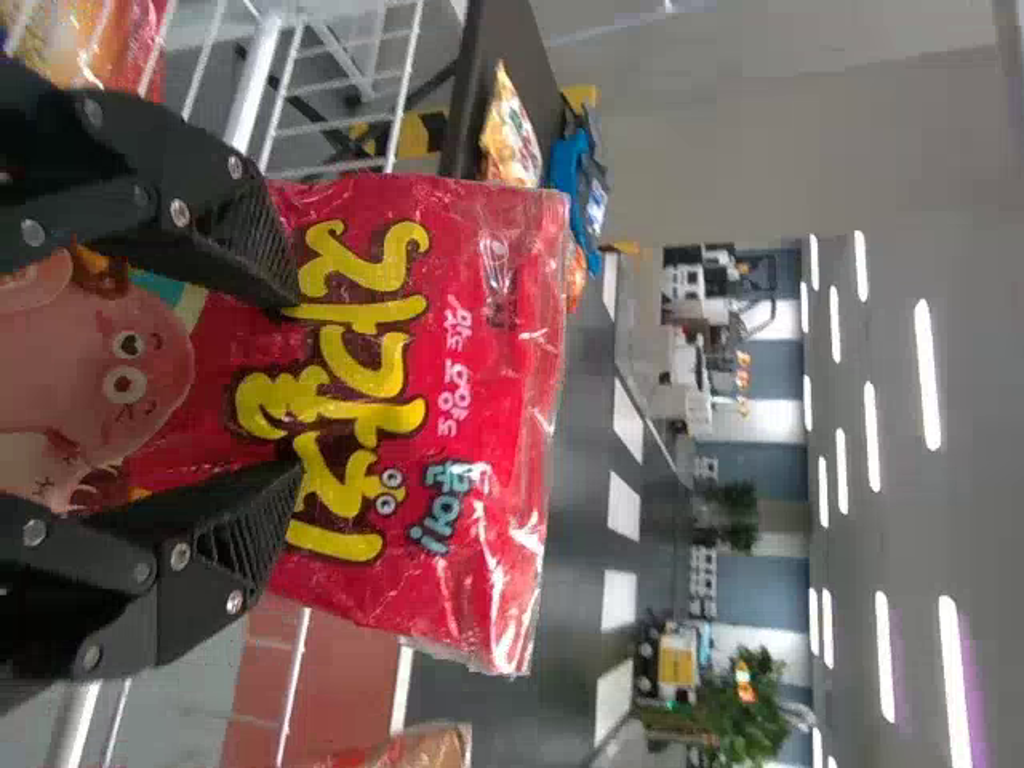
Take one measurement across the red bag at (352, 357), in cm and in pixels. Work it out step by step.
Physical size: about 13.1 cm
Endpoints: (322, 606), (375, 174)
Size in pixels = sqrt((375 - 322)^2 + (606 - 174)^2) = 435 px
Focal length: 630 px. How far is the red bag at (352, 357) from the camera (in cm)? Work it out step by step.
Depth = focal length * physical size / size in pixels = 630 * 13.1 / 435 = 19.0 cm
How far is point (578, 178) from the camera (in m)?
1.50
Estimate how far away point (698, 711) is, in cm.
671.3
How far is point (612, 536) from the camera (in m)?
5.86
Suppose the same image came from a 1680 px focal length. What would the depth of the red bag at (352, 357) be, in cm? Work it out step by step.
Depth = focal length * physical size / size in pixels = 1680 * 13.1 / 435 = 50.6 cm
